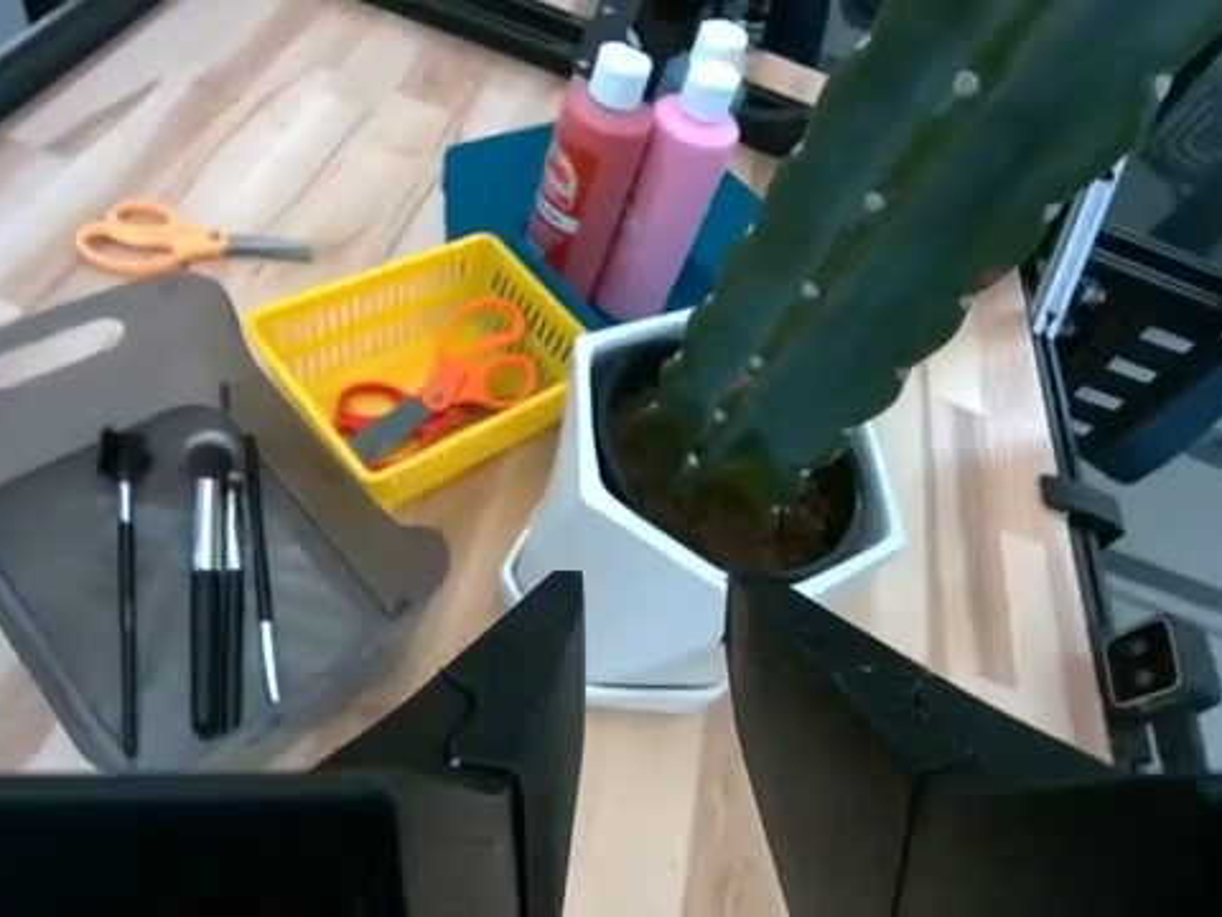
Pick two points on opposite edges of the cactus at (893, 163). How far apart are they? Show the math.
Actual size ≈ 6.5 cm
Edge pixels: (821, 94), (1004, 270)
Size in pixels = √((1004 - 821)² + (270 - 94)²) = 254 px
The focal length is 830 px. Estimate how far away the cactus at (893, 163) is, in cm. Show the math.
Depth = focal length × actual size / size in pixels = 830 × 6.5 / 254 = 21.2 cm
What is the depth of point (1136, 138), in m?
0.173
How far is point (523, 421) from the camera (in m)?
0.414
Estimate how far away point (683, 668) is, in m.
0.356
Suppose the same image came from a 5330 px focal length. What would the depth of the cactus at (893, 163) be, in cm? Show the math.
Depth = focal length × actual size / size in pixels = 5330 × 6.5 / 254 = 136.4 cm
